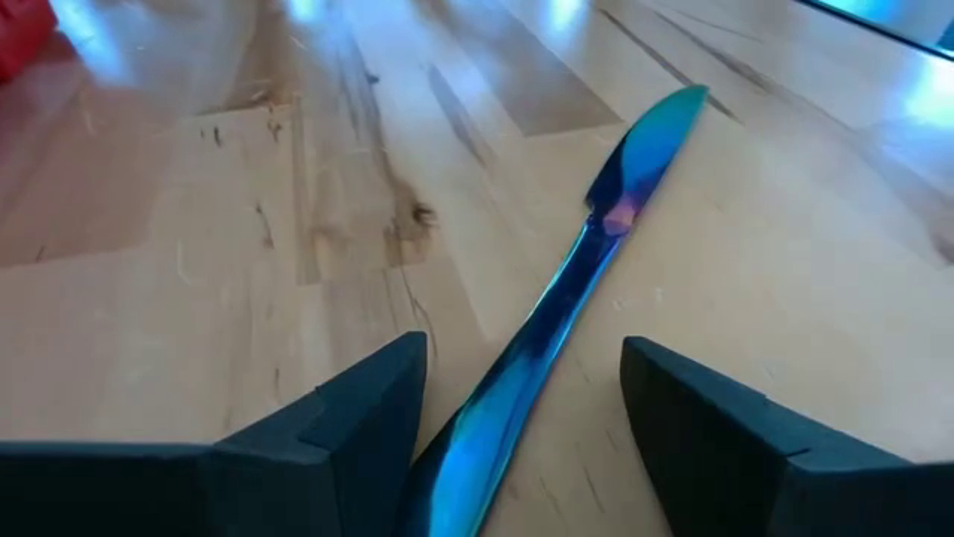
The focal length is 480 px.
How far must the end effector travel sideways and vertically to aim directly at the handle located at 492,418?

0.8cm to the left and 0.9cm down, then it's aligned.

